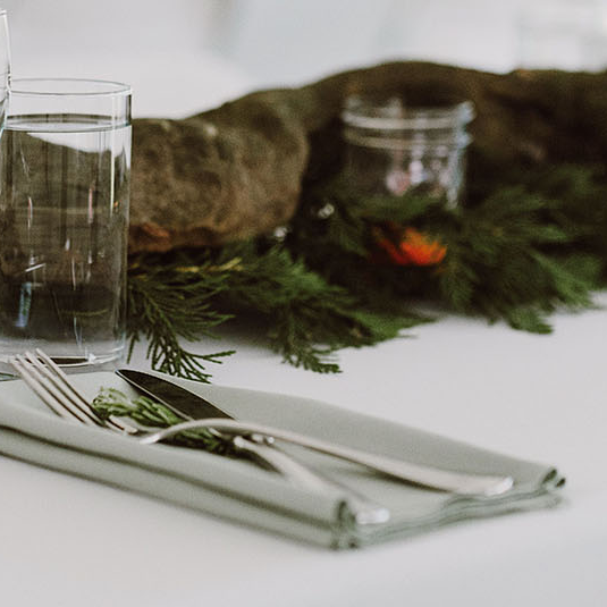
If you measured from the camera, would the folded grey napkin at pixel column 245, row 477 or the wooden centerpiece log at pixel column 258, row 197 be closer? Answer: The folded grey napkin, I think.
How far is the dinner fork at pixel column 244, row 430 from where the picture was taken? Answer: Estimated at 99.2 cm.
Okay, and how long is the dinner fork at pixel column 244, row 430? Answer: Roughly 20.7 cm at its longest.
